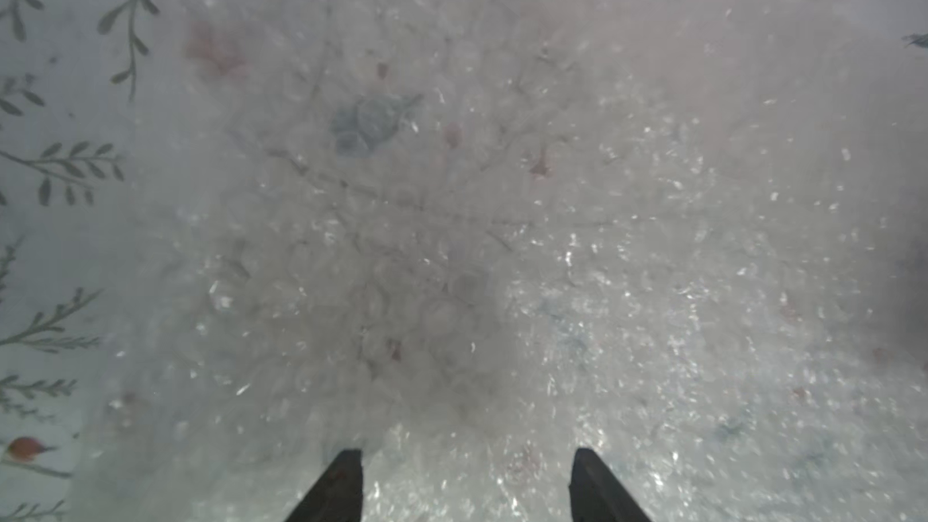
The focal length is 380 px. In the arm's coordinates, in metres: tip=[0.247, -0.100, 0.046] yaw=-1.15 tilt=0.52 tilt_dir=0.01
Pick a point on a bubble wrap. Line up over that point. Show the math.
Bubble wrap: pixel (649, 250)
Going straight down, the gripper lands at: (455, 410)
Offset right in the image ≈ 0.074 m
Offset up in the image ≈ 0.051 m
Image right, in the arm's axes = (cos(yaw), sin(yaw)) = (cos(-1.15), sin(-1.15)) = (0.408, -0.913)
Image up, in the arm's axes = (-sin(yaw), cos(yaw)) = (0.913, 0.408)
Move = offset right * image right + offset up * image up = 0.074 * (0.408, -0.913) + 0.051 * (0.913, 0.408) = (0.077, -0.047) m
New position = tip + move = (0.247, -0.100) + (0.077, -0.047) = (0.324, -0.147) m
Length of the move = sqrt(0.077^2 + (-0.047)^2) = 0.090 m
Lined up to begin with (within 0.02 m)? 0.090 >= 0.02, so no
